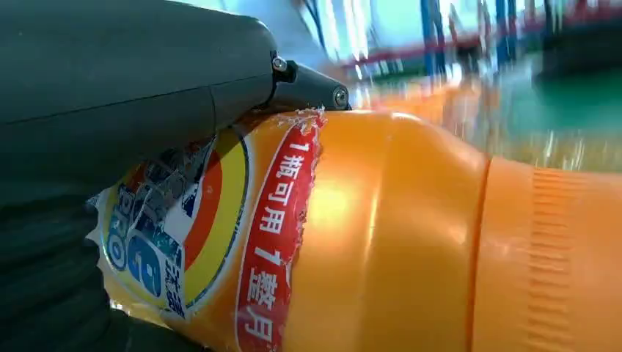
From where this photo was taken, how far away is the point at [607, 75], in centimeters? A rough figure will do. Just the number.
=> 48
